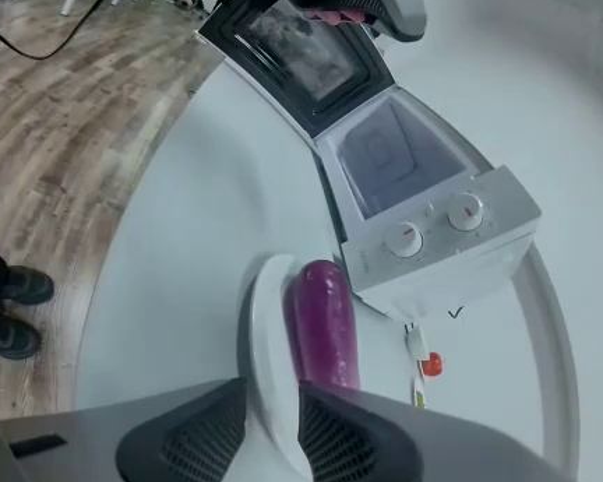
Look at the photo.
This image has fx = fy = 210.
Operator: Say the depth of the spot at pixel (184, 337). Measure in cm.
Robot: Roughly 9.3cm.
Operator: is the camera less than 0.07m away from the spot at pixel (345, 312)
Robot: No.
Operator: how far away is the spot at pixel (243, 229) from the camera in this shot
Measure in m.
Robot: Roughly 0.179m.
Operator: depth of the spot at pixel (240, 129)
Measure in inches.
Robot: Roughly 10.7in.
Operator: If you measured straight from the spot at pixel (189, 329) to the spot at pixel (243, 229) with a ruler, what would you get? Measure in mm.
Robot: Roughly 100mm.
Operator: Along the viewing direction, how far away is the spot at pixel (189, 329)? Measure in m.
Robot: Roughly 0.097m.
